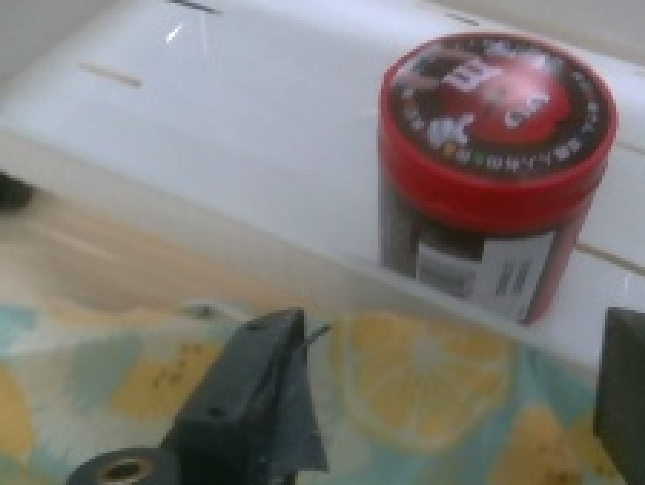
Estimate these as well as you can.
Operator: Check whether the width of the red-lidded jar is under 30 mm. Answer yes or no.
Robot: no
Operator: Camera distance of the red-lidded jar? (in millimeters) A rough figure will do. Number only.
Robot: 161
